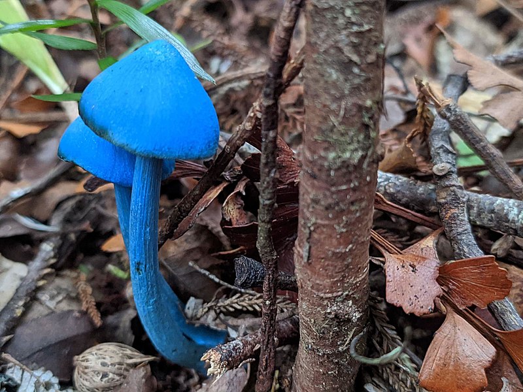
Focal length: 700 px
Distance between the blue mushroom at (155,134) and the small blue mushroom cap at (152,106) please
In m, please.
0.006 m
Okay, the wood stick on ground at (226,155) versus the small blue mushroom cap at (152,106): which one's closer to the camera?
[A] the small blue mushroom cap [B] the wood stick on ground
A
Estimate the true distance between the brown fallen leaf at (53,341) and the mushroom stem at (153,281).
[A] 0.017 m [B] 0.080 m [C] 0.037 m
C
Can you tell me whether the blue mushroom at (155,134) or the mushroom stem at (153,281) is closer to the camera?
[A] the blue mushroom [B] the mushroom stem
A
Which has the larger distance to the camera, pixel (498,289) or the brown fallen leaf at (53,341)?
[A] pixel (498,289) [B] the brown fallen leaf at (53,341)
B
